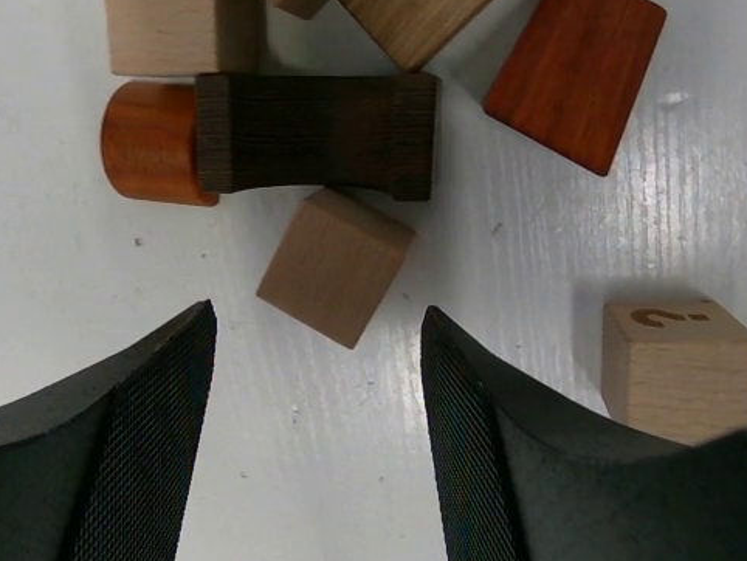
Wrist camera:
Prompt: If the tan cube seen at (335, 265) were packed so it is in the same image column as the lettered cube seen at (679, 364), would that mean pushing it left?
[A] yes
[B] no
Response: B

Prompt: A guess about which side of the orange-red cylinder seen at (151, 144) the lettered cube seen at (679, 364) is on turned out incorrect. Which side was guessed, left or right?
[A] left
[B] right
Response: A

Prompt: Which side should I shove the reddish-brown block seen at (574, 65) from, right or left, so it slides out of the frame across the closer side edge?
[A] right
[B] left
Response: B

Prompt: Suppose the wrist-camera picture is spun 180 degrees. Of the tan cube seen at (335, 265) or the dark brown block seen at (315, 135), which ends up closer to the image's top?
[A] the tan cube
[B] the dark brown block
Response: A

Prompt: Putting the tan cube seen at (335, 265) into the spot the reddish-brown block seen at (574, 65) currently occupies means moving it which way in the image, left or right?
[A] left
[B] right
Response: B

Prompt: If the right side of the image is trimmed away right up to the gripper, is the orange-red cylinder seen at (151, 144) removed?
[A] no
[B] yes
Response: A

